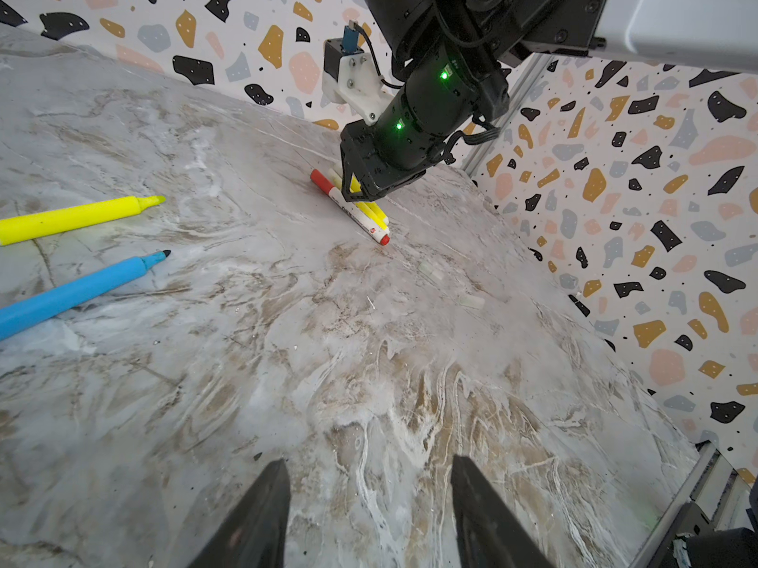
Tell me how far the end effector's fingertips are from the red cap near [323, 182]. 15.9in
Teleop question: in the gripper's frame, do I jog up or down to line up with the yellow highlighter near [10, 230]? up
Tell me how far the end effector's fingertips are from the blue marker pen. 9.4in
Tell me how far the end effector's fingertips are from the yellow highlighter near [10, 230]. 11.8in
